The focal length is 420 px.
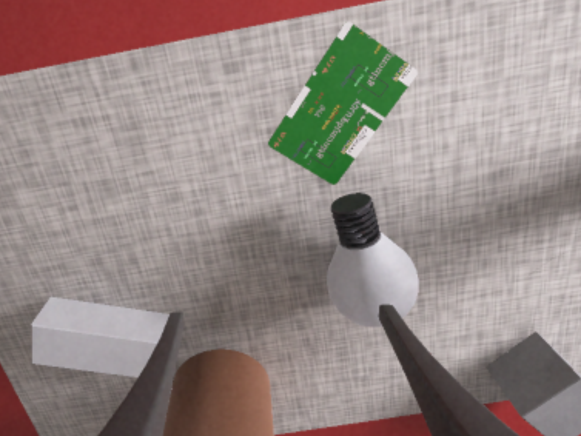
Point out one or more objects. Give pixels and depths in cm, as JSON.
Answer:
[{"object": "card", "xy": [342, 103], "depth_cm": 25.8}, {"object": "mug", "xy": [218, 419], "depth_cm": 27.3}, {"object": "bulb", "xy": [367, 265], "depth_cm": 25.5}, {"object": "cube", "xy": [549, 390], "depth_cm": 31.8}, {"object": "block", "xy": [94, 336], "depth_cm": 27.5}]

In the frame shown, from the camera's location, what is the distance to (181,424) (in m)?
0.276

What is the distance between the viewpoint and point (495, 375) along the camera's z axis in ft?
1.157

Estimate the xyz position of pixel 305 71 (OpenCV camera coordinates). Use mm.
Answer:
(9, -88, 249)

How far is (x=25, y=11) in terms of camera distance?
0.217m

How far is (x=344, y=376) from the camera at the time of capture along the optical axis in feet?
1.162

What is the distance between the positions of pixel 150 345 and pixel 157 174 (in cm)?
11.7

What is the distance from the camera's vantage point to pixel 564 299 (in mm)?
341

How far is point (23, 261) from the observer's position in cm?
28.1

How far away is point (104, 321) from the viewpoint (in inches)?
11.27

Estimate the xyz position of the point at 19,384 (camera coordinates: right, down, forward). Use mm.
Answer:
(-219, 134, 326)

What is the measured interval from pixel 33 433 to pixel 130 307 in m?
0.162

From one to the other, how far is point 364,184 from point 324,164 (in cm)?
3.1

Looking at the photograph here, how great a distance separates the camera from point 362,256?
10.07 inches

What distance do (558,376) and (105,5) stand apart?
38.3 cm
